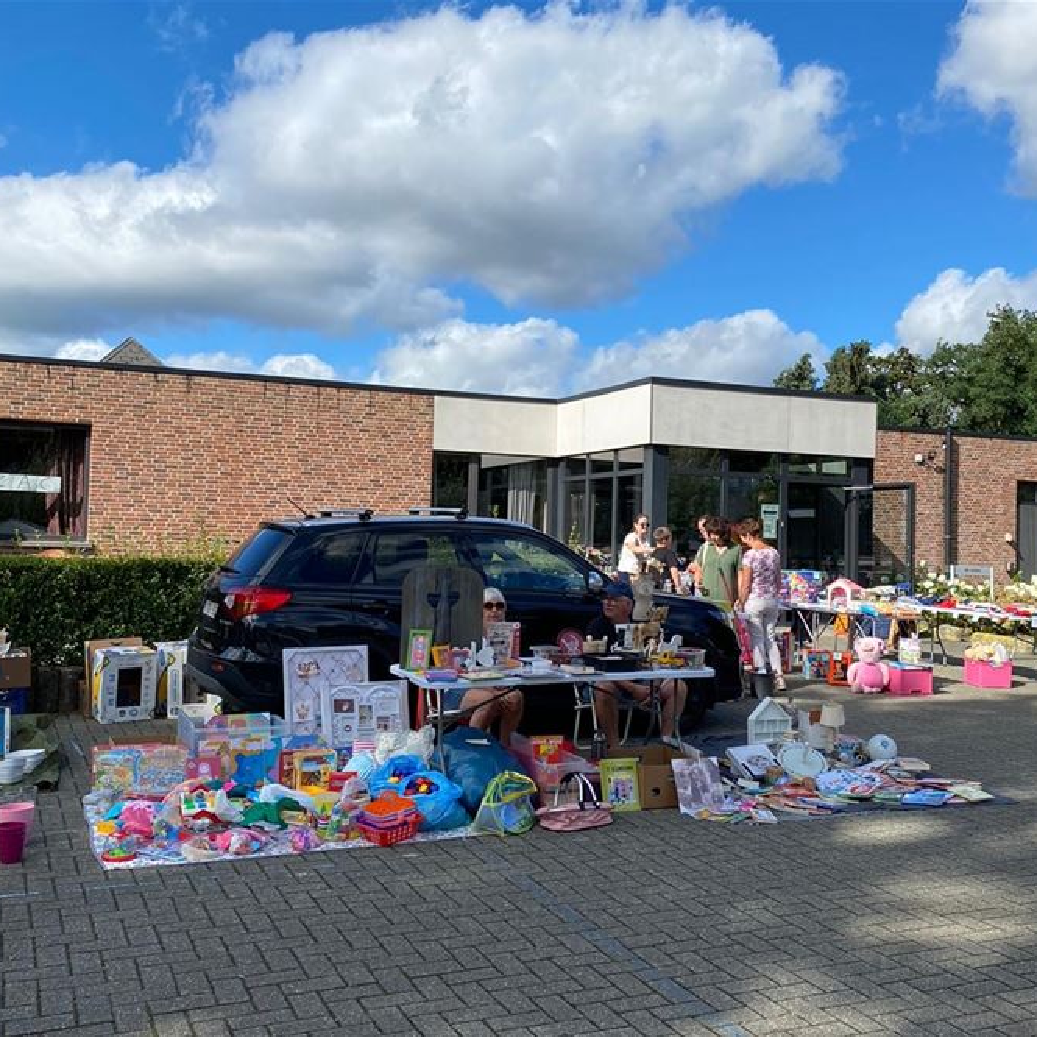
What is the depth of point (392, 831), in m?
6.01
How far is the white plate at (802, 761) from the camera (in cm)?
746.9
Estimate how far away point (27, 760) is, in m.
7.18
